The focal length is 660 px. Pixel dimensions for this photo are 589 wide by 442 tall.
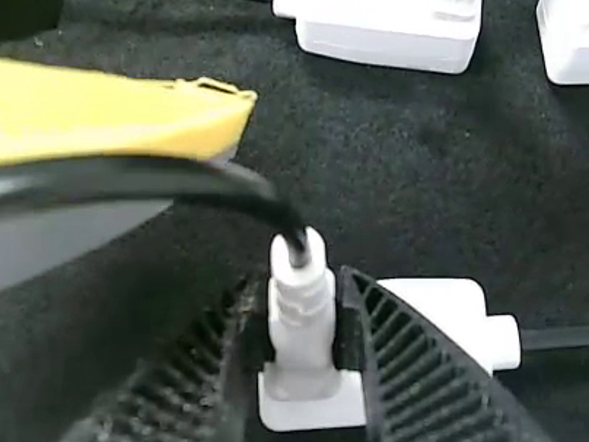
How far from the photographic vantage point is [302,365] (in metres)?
0.12

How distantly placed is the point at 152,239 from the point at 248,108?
0.07 metres

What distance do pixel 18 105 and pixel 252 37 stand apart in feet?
0.39

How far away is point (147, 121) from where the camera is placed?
0.09 metres

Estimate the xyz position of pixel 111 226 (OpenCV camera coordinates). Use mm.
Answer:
(-24, 1, 89)

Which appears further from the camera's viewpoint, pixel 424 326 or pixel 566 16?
pixel 566 16

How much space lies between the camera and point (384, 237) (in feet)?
0.55

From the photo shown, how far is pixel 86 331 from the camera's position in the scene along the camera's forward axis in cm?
16.4

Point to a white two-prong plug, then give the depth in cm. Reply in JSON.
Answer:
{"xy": [303, 334], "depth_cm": 11.8}

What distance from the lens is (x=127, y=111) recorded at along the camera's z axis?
9.3 centimetres

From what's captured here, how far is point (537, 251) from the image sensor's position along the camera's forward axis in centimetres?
16.3

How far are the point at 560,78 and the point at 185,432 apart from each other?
0.14m

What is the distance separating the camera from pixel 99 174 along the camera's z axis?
70 mm

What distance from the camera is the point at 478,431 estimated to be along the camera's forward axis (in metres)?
0.09

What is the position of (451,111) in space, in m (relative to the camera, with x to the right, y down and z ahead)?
(0.043, -0.030, 0.178)

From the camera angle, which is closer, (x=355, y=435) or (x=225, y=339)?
(x=225, y=339)

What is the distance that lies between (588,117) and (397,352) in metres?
0.11

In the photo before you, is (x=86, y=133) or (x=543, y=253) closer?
(x=86, y=133)
